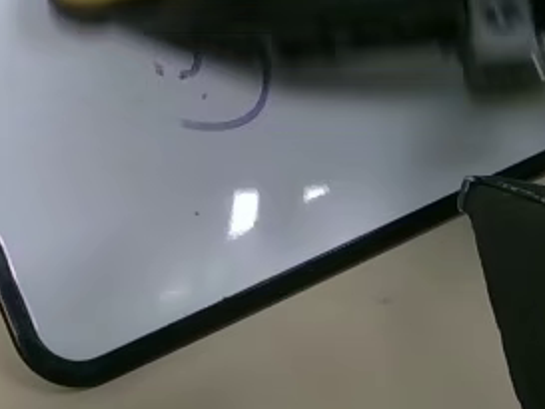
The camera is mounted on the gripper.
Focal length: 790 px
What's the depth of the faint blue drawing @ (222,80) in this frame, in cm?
17.9

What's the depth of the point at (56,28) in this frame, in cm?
17.0

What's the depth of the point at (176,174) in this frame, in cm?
17.1

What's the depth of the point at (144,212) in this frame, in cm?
16.7

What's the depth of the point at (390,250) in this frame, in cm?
18.8

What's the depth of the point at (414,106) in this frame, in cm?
18.9

